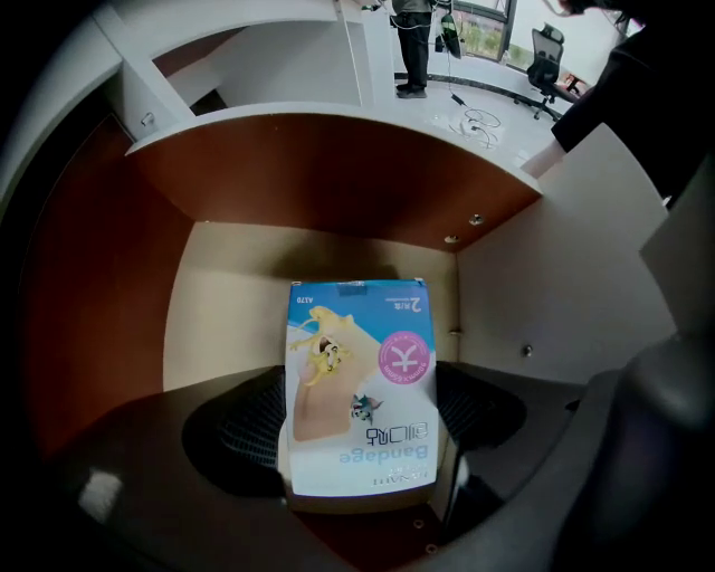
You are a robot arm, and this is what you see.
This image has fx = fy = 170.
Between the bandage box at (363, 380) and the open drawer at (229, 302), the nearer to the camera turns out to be the bandage box.
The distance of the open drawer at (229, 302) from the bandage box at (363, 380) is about 12 cm.
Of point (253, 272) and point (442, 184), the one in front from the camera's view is point (442, 184).
